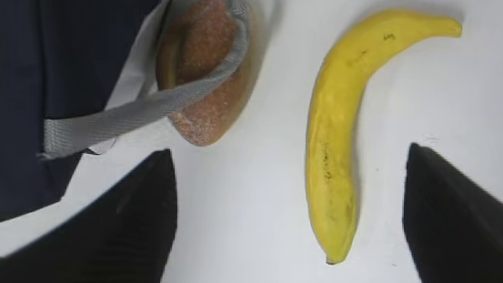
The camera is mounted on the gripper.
Question: If the grey strap at (x=137, y=108) were nudged slightly rightward in the image, would it get farther sideways from the banana at (x=341, y=132)?
Answer: no

Question: If the gripper were lined up over the bread at (x=216, y=111) but meant to reach the grey strap at (x=137, y=108), which way should it shift in the image, right or left?
Answer: left

Question: Starting from the middle of the photo, should the arm slide left or right to touch the banana at (x=341, y=132)?
Answer: right

